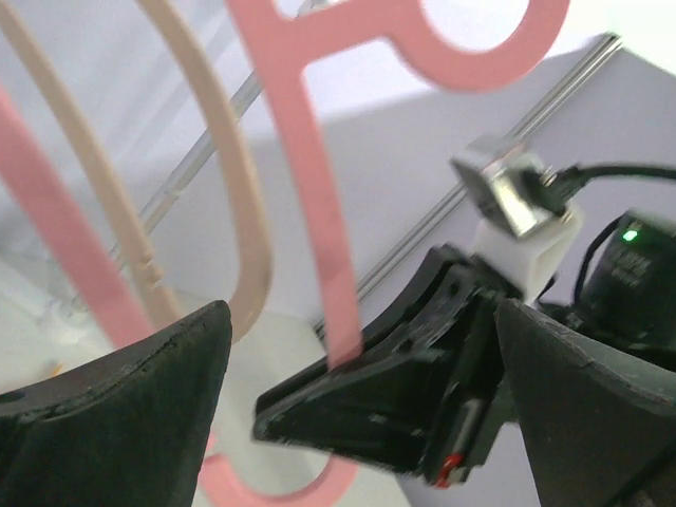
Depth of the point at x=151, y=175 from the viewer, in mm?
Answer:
Around 679 millimeters.
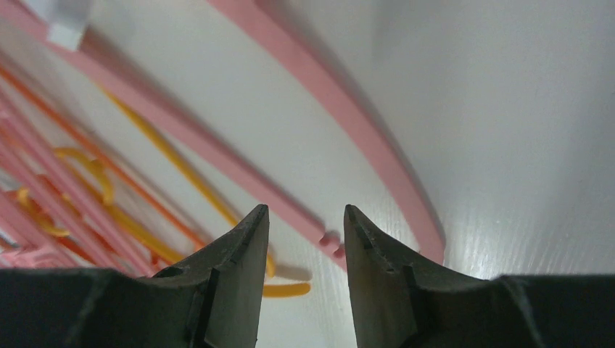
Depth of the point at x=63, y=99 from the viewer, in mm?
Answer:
Around 248 millimeters.
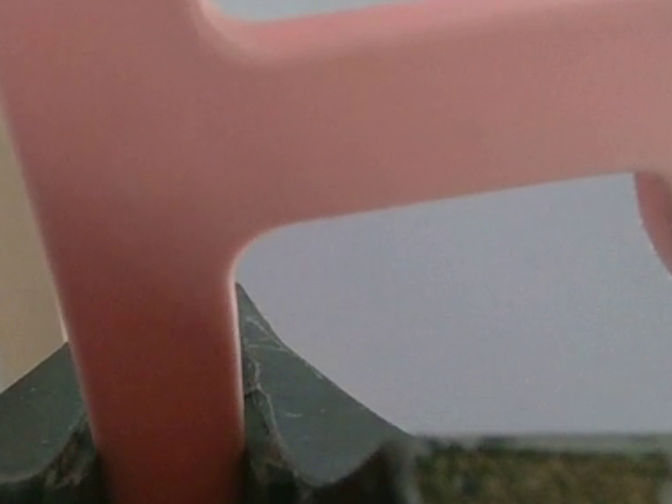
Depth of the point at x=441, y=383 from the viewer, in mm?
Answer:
Around 897 millimeters.
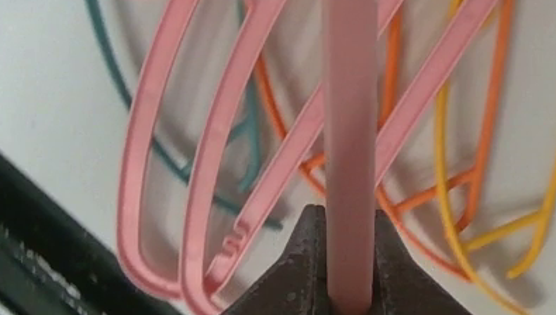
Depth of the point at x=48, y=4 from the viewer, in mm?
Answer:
Around 401 millimeters.
